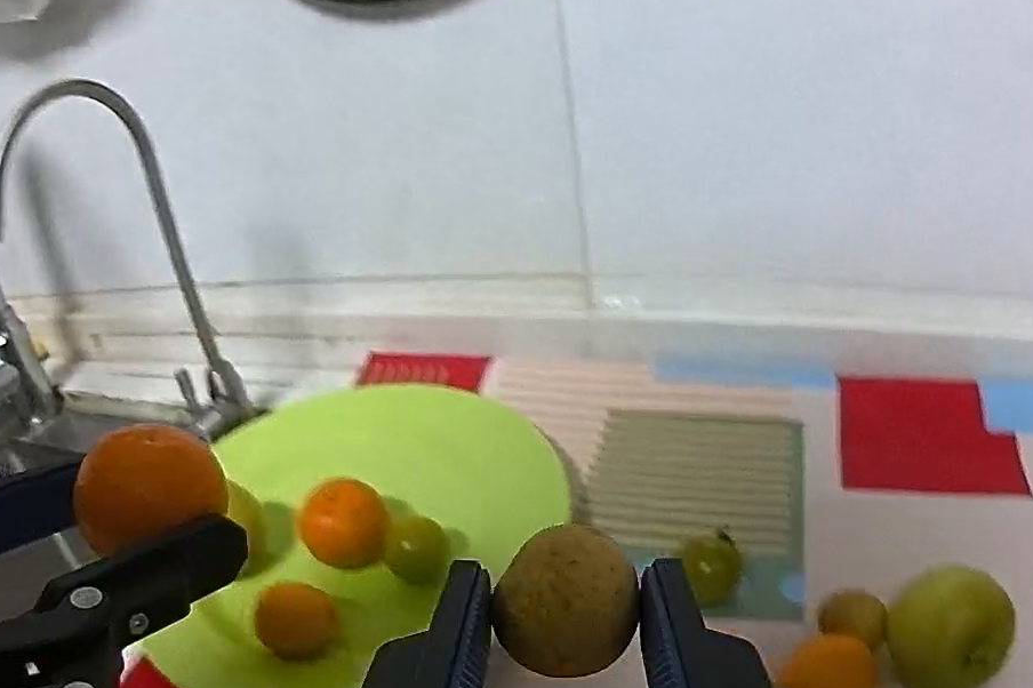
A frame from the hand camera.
Does the round brownish-yellow fruit located at <567, 601> sit sideways between the green apple and the image's right edge?
Answer:
No.
To drag the small green fruit located at <712, 565> away from the centre of the photo, which way should it be pulled, right or left?
Answer:
Right.
A gripper starting at the camera moves straight at a fixed speed. Which of the round brownish-yellow fruit located at <567, 601> or the small green fruit located at <712, 565> takes more time to reach?
Answer:
The small green fruit.
Suppose a tracker confused the two and placed the green apple at the round brownish-yellow fruit located at <567, 601>'s location. In the image, is its error toward the left or right?
Answer:
Left.
Should the camera pan left to bring the small green fruit located at <712, 565> to the centre of the shot?
Answer:
No.
